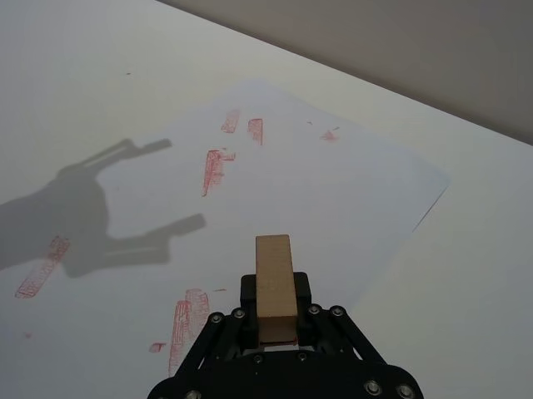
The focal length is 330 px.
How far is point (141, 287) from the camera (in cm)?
19.1
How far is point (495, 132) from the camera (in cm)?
27.2
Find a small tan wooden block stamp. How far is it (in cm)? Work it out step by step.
Location: (275, 283)
Endpoints: (275, 235), (277, 341)
Size in pixels = √((277 − 275)² + (341 − 235)²) = 106 px
True size ≈ 5.2 cm
Depth = focal length × true size / size in pixels = 330 × 5.2 / 106 = 16.2 cm
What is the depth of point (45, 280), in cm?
19.3
